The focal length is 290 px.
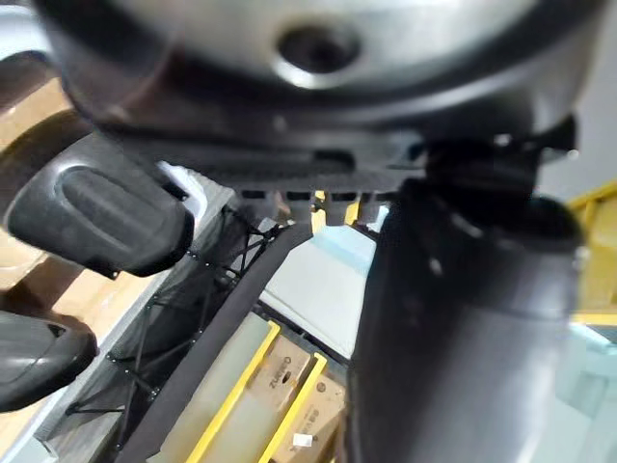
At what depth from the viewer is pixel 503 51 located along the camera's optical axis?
41 mm

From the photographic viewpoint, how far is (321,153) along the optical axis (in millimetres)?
55

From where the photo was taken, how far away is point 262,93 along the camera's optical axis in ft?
0.15

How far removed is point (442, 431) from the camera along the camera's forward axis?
53mm

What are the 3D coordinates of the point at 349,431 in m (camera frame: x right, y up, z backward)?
(0.007, -0.047, -0.073)

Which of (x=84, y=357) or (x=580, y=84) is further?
(x=84, y=357)

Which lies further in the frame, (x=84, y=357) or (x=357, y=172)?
(x=84, y=357)

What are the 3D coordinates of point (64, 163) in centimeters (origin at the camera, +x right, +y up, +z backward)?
(-25.0, 8.2, -27.8)

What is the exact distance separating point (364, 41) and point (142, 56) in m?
0.03

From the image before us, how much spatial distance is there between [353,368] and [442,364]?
0.03 m

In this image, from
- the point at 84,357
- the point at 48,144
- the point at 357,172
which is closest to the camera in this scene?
the point at 357,172

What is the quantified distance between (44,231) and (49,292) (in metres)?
0.13

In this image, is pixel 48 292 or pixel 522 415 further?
pixel 48 292

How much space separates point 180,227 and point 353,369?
50.8 cm

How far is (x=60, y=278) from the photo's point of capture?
14.97 inches

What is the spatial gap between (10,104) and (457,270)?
14.17 inches

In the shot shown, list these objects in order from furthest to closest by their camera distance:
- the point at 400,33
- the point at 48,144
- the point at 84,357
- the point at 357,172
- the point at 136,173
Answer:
1. the point at 84,357
2. the point at 136,173
3. the point at 48,144
4. the point at 357,172
5. the point at 400,33

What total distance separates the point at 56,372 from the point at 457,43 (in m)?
0.60

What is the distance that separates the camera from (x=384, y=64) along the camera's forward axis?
43 millimetres

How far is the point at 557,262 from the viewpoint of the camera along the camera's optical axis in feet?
0.14

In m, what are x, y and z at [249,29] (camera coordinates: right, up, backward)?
(-0.010, 0.031, -0.040)

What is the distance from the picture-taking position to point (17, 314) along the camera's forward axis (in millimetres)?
311

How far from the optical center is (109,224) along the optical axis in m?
0.36
